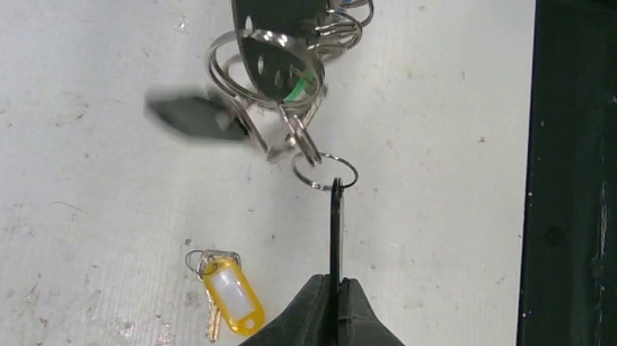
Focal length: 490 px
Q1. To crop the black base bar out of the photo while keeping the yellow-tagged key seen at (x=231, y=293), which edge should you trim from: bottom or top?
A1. top

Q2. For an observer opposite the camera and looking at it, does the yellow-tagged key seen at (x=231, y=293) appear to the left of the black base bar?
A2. no

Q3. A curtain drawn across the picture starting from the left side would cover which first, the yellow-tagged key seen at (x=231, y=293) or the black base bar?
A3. the yellow-tagged key

